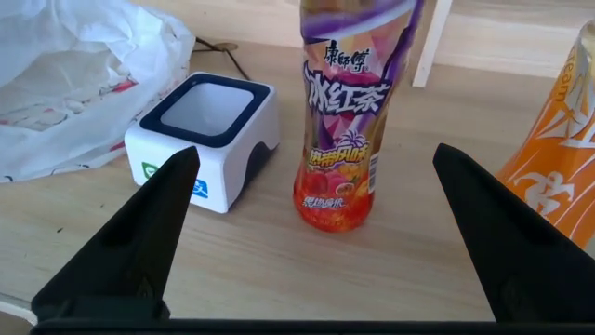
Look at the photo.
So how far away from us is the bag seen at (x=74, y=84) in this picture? 43.3 cm
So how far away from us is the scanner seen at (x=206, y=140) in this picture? 23.0 cm
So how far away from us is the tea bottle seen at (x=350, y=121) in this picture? 17.7 cm
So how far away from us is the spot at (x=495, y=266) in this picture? 9.0 cm
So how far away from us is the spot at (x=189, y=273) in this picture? 22.0 cm
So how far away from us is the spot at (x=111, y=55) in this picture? 45.6 cm
